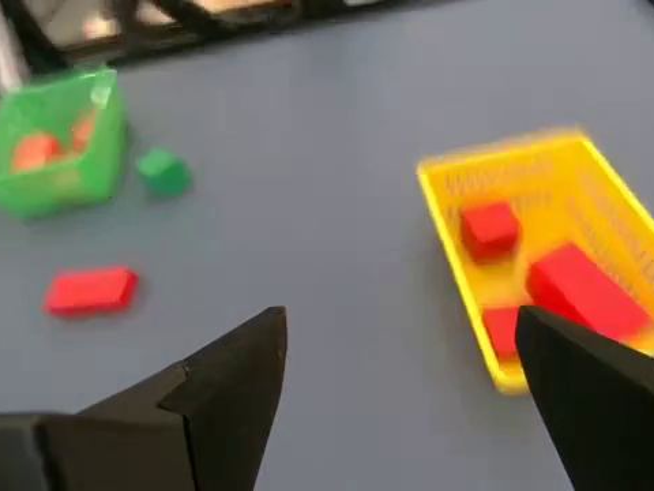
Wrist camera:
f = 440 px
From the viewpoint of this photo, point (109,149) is 42.2 cm away.
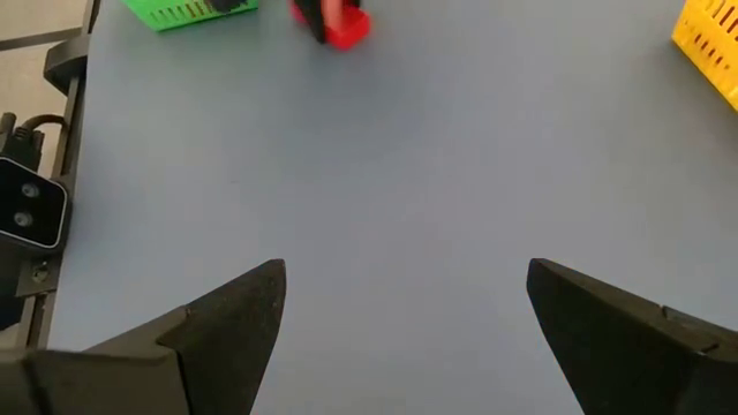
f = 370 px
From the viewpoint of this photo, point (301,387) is 17.8 cm away.
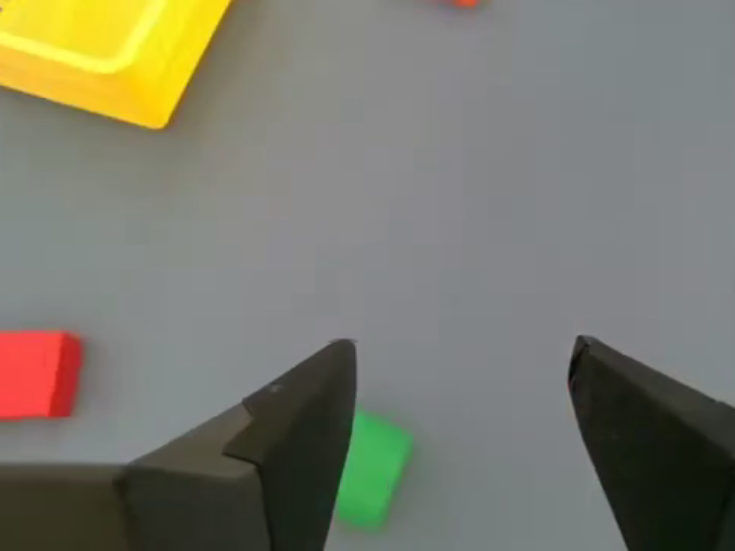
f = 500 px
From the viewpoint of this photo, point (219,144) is 24.8 cm away.
